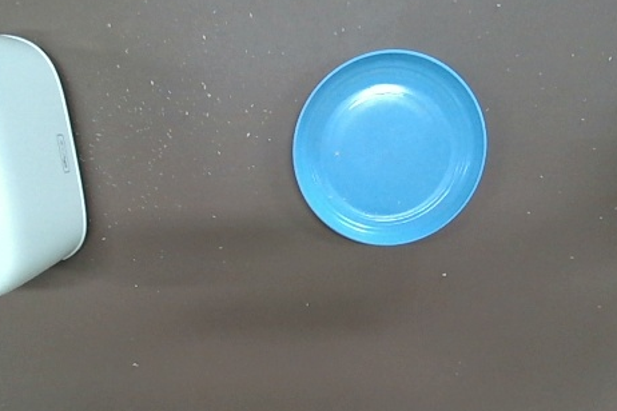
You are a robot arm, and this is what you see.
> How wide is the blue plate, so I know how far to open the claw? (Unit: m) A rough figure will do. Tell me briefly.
My estimate is 0.20 metres.
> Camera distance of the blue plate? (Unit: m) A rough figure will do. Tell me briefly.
Approximately 0.54 metres.
